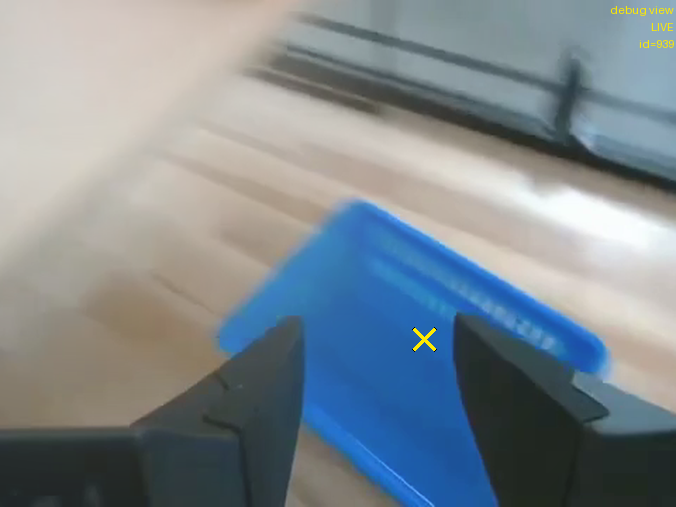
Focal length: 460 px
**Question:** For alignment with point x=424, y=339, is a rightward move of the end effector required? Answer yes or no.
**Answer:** Yes.

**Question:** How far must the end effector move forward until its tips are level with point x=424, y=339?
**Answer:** 148 millimeters.

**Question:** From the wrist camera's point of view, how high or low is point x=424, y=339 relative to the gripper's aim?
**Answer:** Down: 91 millimeters.

